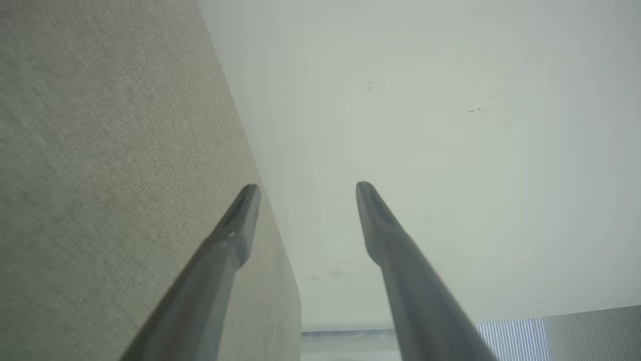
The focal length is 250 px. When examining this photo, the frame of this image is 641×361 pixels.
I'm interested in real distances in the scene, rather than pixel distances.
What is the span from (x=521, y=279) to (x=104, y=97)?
51.17 inches

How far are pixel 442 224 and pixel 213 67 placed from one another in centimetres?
79.5

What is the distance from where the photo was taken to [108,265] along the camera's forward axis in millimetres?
145

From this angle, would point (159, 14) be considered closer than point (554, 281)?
Yes

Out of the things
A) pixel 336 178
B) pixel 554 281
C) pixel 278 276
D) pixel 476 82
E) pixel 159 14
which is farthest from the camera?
pixel 554 281

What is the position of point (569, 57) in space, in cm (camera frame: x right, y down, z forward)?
(55.2, -25.5, 50.8)

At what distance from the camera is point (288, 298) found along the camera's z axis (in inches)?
19.69

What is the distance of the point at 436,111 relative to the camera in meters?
0.59

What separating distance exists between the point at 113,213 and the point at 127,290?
0.05m

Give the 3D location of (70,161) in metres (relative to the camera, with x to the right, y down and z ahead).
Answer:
(-0.137, -0.006, 0.130)

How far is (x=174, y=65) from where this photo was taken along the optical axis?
0.23 m

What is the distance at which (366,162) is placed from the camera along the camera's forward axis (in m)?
0.67

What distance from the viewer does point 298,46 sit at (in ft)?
1.66

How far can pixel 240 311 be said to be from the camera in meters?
0.29

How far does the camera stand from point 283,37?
0.50 metres

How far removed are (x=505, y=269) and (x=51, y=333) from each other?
1.22 m

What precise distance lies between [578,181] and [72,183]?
107.3 centimetres

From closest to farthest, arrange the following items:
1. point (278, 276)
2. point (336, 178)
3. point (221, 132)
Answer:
1. point (221, 132)
2. point (278, 276)
3. point (336, 178)

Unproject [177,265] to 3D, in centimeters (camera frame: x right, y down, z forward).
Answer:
(-11.7, 7.6, 20.1)

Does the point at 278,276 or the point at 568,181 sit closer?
the point at 278,276

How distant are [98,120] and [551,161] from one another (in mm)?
940

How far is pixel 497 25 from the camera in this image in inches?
18.89

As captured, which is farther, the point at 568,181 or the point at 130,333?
the point at 568,181
